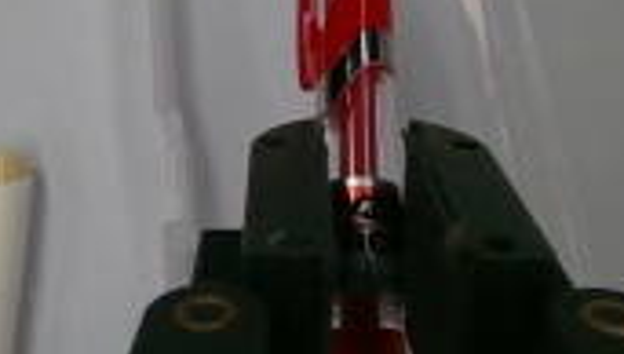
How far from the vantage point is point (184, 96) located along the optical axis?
0.556ft

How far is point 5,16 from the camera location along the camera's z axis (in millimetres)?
171

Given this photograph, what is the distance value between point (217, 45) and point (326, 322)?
111 mm

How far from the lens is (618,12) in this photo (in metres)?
0.185

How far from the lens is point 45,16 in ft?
0.565

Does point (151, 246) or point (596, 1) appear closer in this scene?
point (151, 246)

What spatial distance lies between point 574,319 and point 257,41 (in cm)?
12.0

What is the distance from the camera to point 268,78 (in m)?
0.173

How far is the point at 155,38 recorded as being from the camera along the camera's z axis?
17.2 cm

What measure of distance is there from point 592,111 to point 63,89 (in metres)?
0.116

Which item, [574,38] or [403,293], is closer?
[403,293]

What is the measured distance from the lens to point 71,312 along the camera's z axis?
6.12 inches

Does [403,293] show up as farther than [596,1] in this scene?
No

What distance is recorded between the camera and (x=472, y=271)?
0.229 feet

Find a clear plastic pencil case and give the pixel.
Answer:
[603, 56]

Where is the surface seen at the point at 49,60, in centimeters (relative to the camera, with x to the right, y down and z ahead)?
(-5.7, -2.5, 17.0)

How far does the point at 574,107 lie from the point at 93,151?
105 millimetres

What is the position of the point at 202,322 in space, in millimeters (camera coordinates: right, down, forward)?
(-9, 12, 66)
